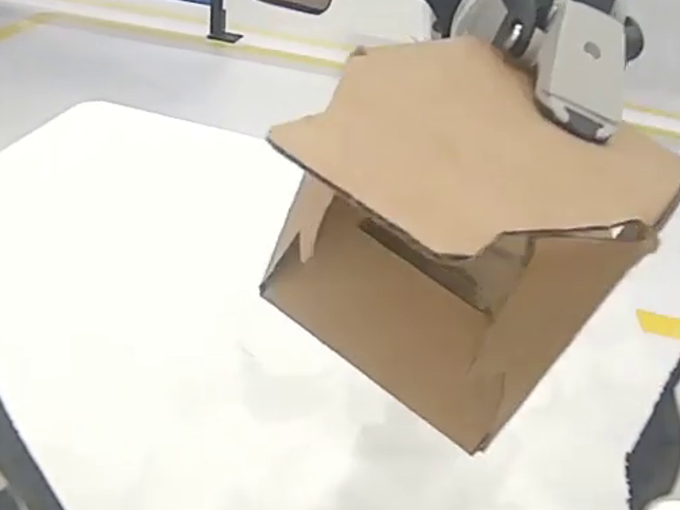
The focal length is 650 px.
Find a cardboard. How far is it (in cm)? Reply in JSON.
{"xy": [451, 238], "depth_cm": 11.9}
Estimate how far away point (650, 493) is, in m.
0.095
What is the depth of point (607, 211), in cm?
13.9
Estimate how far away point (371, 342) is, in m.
0.181
